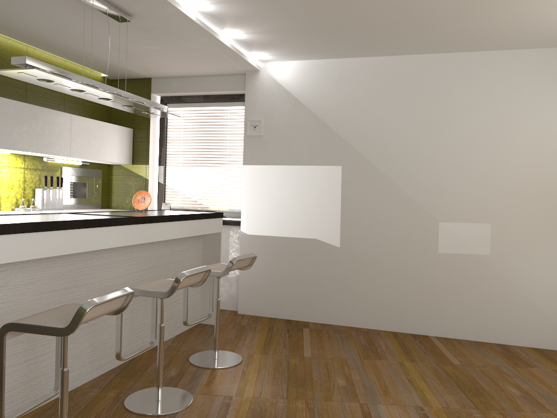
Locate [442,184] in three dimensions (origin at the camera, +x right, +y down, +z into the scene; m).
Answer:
(1.60, -0.24, 4.76)

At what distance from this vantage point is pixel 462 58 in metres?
4.69

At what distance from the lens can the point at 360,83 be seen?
4985 mm

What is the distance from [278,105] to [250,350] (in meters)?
2.56

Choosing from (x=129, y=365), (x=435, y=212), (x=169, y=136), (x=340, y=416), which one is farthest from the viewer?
(x=169, y=136)

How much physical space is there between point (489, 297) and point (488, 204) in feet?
2.87

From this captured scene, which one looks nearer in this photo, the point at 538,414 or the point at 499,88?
the point at 538,414

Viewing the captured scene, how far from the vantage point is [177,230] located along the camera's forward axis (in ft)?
13.2

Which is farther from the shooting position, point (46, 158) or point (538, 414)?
point (46, 158)

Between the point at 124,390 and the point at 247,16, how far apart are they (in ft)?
9.65

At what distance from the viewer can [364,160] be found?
16.3 ft

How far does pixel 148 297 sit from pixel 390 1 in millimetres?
2962

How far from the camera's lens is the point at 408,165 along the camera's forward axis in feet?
15.9

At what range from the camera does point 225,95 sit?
5.72 m

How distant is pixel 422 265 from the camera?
4.83 m

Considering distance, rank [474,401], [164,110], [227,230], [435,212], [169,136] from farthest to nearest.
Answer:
1. [169,136]
2. [227,230]
3. [435,212]
4. [164,110]
5. [474,401]

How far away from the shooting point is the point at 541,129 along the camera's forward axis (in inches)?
177

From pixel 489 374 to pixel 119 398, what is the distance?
2734 millimetres

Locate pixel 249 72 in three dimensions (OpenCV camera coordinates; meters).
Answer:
(-0.32, -1.49, 5.34)

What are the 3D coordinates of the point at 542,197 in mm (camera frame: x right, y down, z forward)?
(2424, -109, 4501)

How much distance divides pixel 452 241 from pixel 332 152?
1.47 m

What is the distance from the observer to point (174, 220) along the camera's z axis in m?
3.97
